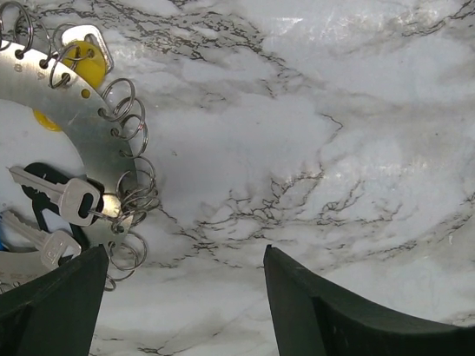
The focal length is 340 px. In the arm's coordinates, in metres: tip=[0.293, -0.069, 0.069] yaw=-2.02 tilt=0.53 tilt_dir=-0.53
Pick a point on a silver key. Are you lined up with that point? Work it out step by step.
Silver key: pixel (69, 194)
Where the gripper would land: (184, 212)
Offset right in the picture ≈ -0.062 m
Offset up in the picture ≈ 0.014 m
Picture right, in the arm's axes = (cos(yaw), sin(yaw)) = (cos(-2.02), sin(-2.02)) = (-0.434, -0.901)
Picture up, in the arm's axes = (-sin(yaw), cos(yaw)) = (0.901, -0.434)
Move = offset right * picture right + offset up * picture up = -0.062 * (-0.434, -0.901) + 0.014 * (0.901, -0.434) = (0.040, 0.050) m
New position = tip + move = (0.293, -0.069) + (0.040, 0.050) = (0.333, -0.019) m
Length of the move = sqrt(0.040^2 + 0.050^2) = 0.064 m
Lined up (within 0.02 m)? 0.064 >= 0.02, so no
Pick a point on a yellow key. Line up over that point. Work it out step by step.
Yellow key: pixel (91, 69)
Where the gripper would land: (184, 212)
Offset right in the picture ≈ -0.043 m
Offset up in the picture ≈ 0.078 m
Picture right, in the arm's axes = (cos(yaw), sin(yaw)) = (cos(-2.02), sin(-2.02)) = (-0.434, -0.901)
Picture up, in the arm's axes = (-sin(yaw), cos(yaw)) = (0.901, -0.434)
Move = offset right * picture right + offset up * picture up = -0.043 * (-0.434, -0.901) + 0.078 * (0.901, -0.434) = (0.089, 0.005) m
New position = tip + move = (0.293, -0.069) + (0.089, 0.005) = (0.382, -0.064) m
Length of the move = sqrt(0.089^2 + 0.005^2) = 0.089 m
Lined up before moving (within 0.02 m)? 0.089 >= 0.02, so no
